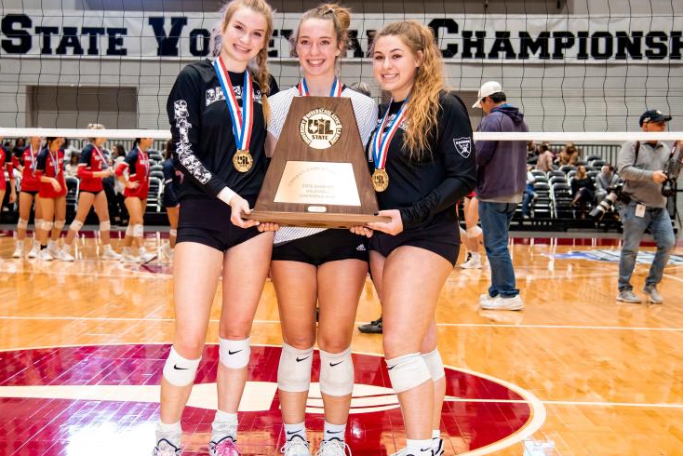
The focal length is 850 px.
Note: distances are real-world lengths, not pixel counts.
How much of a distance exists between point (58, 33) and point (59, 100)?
2131 millimetres

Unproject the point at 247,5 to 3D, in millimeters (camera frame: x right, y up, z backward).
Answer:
(-335, 798, -3014)

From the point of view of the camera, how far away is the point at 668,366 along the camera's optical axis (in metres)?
5.06

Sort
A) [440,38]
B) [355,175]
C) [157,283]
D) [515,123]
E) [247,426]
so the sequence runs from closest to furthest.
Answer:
[355,175]
[247,426]
[515,123]
[157,283]
[440,38]

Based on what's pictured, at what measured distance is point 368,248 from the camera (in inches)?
120

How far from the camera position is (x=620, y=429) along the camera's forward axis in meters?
3.76

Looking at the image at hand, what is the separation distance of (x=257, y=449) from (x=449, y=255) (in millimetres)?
1128

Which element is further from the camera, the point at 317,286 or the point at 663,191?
the point at 663,191

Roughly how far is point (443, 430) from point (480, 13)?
15.0 meters

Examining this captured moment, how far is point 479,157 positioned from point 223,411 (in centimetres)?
434

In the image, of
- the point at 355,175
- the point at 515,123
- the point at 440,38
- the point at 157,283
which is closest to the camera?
the point at 355,175

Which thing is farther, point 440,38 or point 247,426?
point 440,38

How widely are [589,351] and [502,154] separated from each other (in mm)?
1934

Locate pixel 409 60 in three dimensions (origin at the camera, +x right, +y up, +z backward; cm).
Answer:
(24, 59, -295)

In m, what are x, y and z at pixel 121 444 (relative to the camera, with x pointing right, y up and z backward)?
(-0.88, -0.86, -3.37)

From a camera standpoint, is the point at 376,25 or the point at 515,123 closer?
the point at 515,123

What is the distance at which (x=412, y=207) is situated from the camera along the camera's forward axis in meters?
2.80

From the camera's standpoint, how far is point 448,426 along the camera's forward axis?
12.3 ft

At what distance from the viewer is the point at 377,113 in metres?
3.11

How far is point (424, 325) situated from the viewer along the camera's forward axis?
2916 millimetres

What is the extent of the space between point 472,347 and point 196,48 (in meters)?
12.6

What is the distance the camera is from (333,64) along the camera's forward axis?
3.05 m

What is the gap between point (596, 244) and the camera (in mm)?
12975
